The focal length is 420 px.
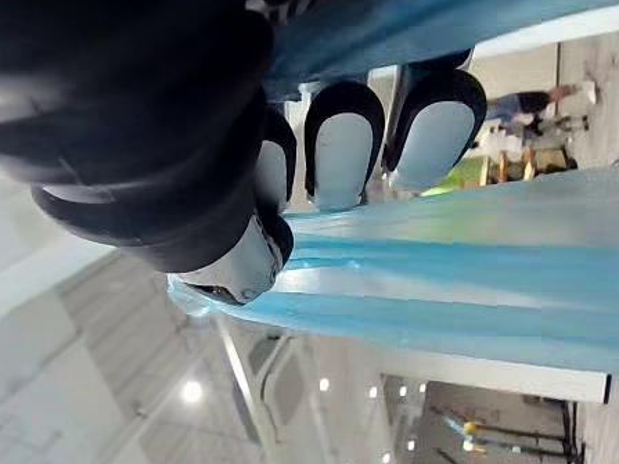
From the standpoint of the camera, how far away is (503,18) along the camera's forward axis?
8.1 centimetres

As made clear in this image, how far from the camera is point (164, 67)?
0.050 m

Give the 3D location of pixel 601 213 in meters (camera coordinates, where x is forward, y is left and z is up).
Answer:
(0.108, -0.070, 0.004)

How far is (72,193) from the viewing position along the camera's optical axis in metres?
0.059

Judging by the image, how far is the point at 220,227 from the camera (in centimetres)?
7.8

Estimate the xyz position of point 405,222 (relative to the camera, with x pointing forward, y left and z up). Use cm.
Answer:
(13.9, -3.0, 0.3)

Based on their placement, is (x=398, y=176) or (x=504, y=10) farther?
(x=398, y=176)

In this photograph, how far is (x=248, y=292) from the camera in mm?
114

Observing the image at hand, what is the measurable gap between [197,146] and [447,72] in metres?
0.067

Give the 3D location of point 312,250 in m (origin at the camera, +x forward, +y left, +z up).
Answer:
(0.169, -0.001, -0.007)

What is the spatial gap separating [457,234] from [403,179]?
2.1 centimetres

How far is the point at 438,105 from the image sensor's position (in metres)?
0.101

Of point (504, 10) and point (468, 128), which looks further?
point (468, 128)

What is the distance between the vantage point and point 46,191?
0.212 feet

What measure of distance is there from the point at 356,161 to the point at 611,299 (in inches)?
2.43

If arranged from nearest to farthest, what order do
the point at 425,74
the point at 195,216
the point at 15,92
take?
the point at 15,92 → the point at 195,216 → the point at 425,74

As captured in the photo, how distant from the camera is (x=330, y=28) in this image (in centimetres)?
7.8

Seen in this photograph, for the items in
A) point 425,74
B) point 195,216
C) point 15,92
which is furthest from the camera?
point 425,74

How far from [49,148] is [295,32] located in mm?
48

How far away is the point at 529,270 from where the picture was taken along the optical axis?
0.104 meters

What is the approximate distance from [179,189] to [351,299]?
90mm

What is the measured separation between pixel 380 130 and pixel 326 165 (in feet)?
0.049

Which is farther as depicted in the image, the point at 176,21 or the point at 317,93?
the point at 317,93
